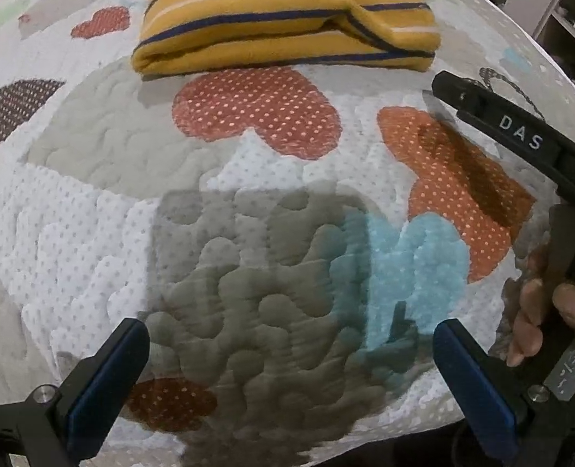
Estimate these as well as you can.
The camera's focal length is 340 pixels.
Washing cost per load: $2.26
(1) How far from the camera would you say the bed at (77, 196) is?
Solution: 5.2 inches
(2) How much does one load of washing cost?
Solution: One load of washing costs $2.26.
(3) Measured from the camera, is point (51, 391) farther than the striped garment at (279, 5)? Return a boolean.
Solution: false
(4) Determine the distance from the bed at (77, 196) to the striped garment at (279, 5).
Solution: 5.9 inches
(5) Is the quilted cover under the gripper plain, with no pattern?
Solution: No, it has a coloured print.
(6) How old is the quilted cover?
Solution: The photo can't show that.
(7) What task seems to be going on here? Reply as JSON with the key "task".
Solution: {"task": "handling or folding a piece of cloth"}
